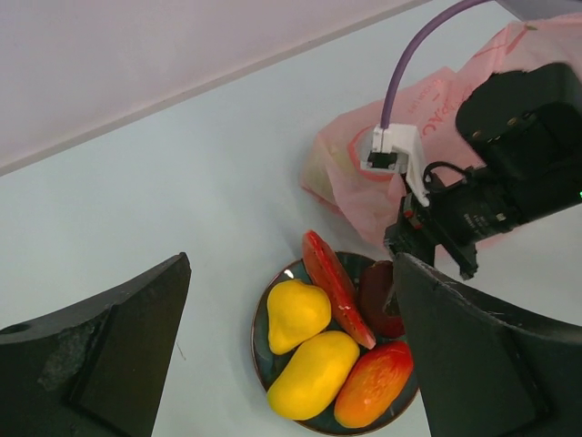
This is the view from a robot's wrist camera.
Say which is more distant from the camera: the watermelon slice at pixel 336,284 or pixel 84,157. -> Pixel 84,157.
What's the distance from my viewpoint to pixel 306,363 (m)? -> 0.388m.
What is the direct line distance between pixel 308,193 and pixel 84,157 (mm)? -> 373mm.
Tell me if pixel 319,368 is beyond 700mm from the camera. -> No.
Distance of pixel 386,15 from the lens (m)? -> 0.736m.
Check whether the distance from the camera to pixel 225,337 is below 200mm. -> No.
